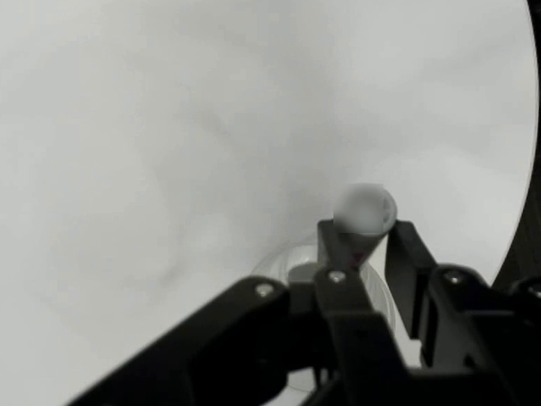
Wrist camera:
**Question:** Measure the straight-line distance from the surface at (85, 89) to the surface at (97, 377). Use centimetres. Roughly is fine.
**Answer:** 25 centimetres

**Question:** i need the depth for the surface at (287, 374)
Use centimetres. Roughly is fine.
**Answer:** 12 centimetres

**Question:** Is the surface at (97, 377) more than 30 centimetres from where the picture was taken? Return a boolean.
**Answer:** True

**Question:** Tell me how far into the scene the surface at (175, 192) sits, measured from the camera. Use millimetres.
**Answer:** 417 millimetres

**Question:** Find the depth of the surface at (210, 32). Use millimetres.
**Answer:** 394 millimetres

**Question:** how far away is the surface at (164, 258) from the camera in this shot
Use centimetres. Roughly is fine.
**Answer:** 43 centimetres

